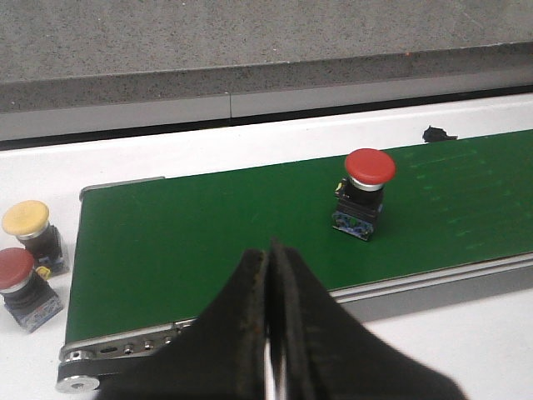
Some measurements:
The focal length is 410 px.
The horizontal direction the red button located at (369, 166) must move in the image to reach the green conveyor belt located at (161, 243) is left.
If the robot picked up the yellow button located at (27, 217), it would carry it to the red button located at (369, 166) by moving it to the right in the frame.
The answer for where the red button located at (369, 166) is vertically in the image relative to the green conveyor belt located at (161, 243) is up.
